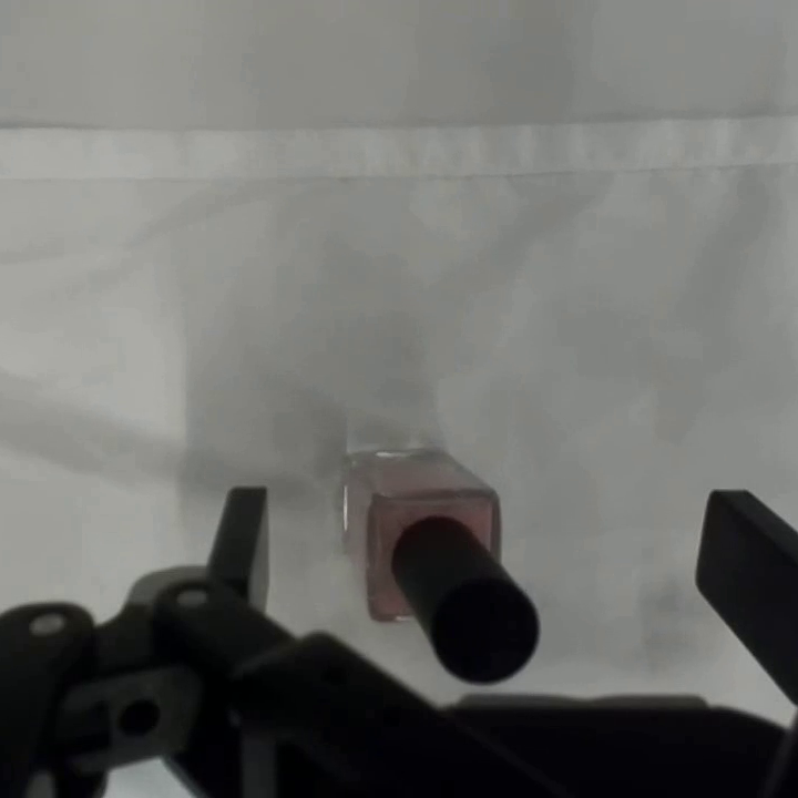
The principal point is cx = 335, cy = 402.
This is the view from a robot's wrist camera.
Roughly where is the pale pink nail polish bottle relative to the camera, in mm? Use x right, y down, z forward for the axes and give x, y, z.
16, 17, 167
